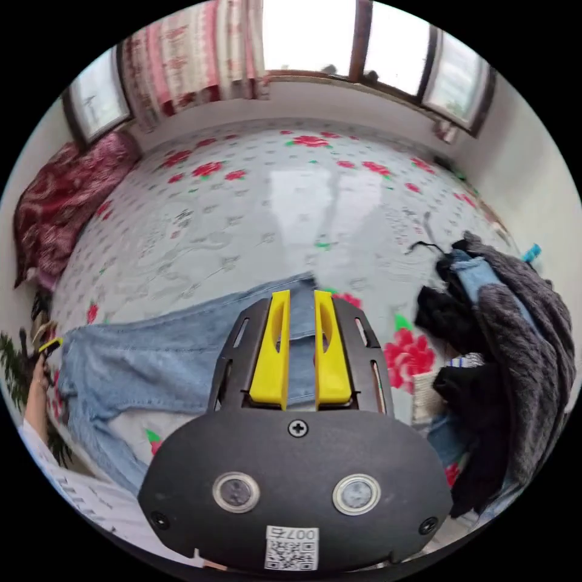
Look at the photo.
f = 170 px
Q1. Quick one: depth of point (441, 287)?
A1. 39.7 cm

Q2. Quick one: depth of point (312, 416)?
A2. 4.7 cm

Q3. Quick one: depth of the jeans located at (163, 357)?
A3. 31.4 cm

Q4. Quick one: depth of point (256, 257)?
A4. 41.3 cm

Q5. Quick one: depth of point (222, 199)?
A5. 50.2 cm

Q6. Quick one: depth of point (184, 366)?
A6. 31.2 cm

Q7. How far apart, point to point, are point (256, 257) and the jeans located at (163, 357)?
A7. 32.7 cm

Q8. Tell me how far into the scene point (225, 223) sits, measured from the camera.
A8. 45.7 cm

